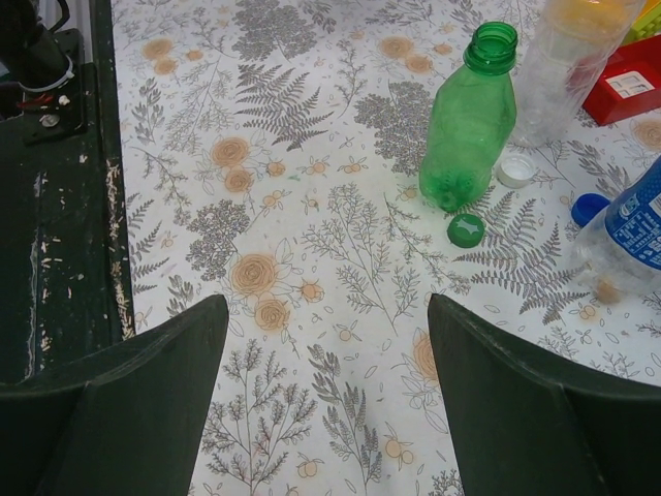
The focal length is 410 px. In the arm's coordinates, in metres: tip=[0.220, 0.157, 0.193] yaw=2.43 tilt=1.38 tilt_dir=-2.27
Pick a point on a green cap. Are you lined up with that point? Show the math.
Green cap: pixel (465, 230)
Where the gripper would land, going straight down: (343, 394)
Error right in the picture ≈ 0.108 m
Error up in the picture ≈ 0.131 m
Picture right, in the arm's axes = (cos(yaw), sin(yaw)) = (cos(2.43), sin(2.43)) = (-0.757, 0.653)
Picture up, in the arm's axes = (-sin(yaw), cos(yaw)) = (-0.653, -0.757)
Move = error right · picture right + error up · picture up = 0.108 · (-0.757, 0.653) + 0.131 · (-0.653, -0.757) = (-0.167, -0.029) m
New position = tip + move = (0.220, 0.157) + (-0.167, -0.029) = (0.053, 0.128) m
Length of the move = √((-0.167)² + (-0.029)²) = 0.169 m
Lined up (within 0.02 m)? 0.169 ≥ 0.02, so no
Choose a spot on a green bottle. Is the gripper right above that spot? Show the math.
Green bottle: pixel (470, 120)
Where the gripper would land, going straight down: (343, 394)
Error right in the picture ≈ 0.093 m
Error up in the picture ≈ 0.158 m
Picture right, in the arm's axes = (cos(yaw), sin(yaw)) = (cos(2.43), sin(2.43)) = (-0.757, 0.653)
Picture up, in the arm's axes = (-sin(yaw), cos(yaw)) = (-0.653, -0.757)
Move = error right · picture right + error up · picture up = 0.093 · (-0.757, 0.653) + 0.158 · (-0.653, -0.757) = (-0.174, -0.059) m
New position = tip + move = (0.220, 0.157) + (-0.174, -0.059) = (0.046, 0.098) m
Length of the move = √((-0.174)² + (-0.059)²) = 0.184 m
Lined up (within 0.02 m)? 0.184 ≥ 0.02, so no
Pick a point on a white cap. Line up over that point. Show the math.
White cap: pixel (514, 168)
Where the gripper would land, going straight down: (343, 394)
Error right in the picture ≈ 0.164 m
Error up in the picture ≈ 0.198 m
Picture right, in the arm's axes = (cos(yaw), sin(yaw)) = (cos(2.43), sin(2.43)) = (-0.757, 0.653)
Picture up, in the arm's axes = (-sin(yaw), cos(yaw)) = (-0.653, -0.757)
Move = error right · picture right + error up · picture up = 0.164 · (-0.757, 0.653) + 0.198 · (-0.653, -0.757) = (-0.253, -0.043) m
New position = tip + move = (0.220, 0.157) + (-0.253, -0.043) = (-0.033, 0.114) m
Length of the move = √((-0.253)² + (-0.043)²) = 0.257 m
Lined up already (within 0.02 m)? 0.257 ≥ 0.02, so no
